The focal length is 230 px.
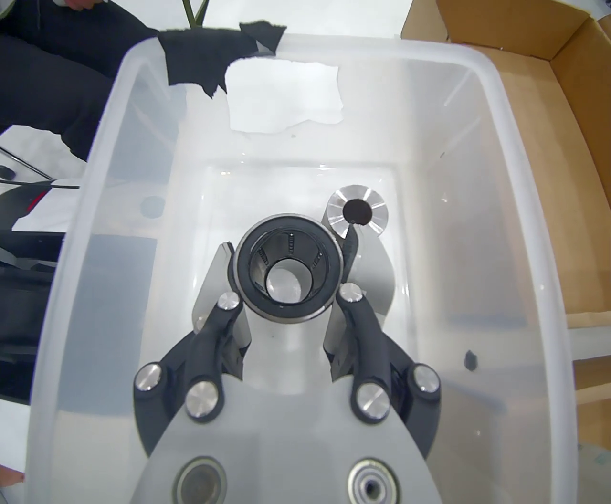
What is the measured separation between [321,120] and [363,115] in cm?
2.9

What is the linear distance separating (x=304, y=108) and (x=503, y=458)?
21.3 cm

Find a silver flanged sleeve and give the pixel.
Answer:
(358, 213)

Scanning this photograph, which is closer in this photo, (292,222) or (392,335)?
(292,222)

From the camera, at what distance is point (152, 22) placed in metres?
1.103

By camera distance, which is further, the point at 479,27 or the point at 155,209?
the point at 479,27

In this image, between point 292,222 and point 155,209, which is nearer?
point 292,222

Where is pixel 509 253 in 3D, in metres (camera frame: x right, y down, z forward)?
(0.094, 0.004, 0.095)

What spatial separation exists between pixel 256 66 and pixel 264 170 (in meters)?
0.088

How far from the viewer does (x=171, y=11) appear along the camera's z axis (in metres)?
1.139

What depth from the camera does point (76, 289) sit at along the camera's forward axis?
0.276 ft

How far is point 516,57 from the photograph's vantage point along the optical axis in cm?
24.4

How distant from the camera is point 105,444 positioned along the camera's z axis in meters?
0.100

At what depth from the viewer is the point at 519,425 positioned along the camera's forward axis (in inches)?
3.25

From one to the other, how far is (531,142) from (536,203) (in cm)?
20.1

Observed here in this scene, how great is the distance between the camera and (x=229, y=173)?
0.203 meters

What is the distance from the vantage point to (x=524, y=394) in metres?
0.082

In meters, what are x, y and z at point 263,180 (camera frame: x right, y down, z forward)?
(-0.031, -0.055, 0.202)
